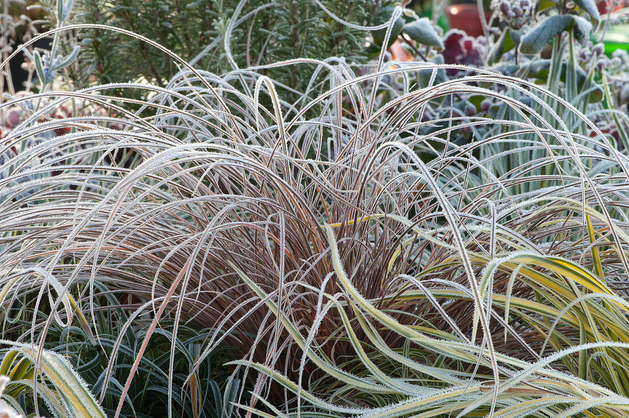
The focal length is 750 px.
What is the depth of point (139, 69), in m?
0.884
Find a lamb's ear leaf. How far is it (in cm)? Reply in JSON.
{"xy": [544, 33], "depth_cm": 84.8}
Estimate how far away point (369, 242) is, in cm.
70.4
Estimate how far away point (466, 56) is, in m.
0.935
